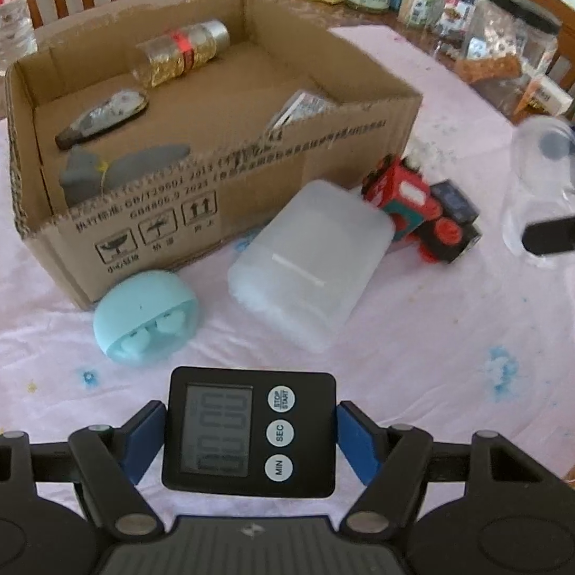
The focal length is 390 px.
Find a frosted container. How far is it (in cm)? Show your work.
Position in the image: (307, 269)
Edge pixels: (262, 230), (362, 292)
Apparent size = sqrt((362 - 262)^2 + (292 - 230)^2) = 118 px
Real size ≈ 6.1 cm
Distance from the camera = focal length * real size / apparent size = 390 * 6.1 / 118 = 20.2 cm
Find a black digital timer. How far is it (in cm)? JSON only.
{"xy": [251, 433], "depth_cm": 14.3}
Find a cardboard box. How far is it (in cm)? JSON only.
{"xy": [243, 171], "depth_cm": 19.2}
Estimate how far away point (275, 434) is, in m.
0.143
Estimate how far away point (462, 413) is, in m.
0.199
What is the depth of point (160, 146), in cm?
21.4
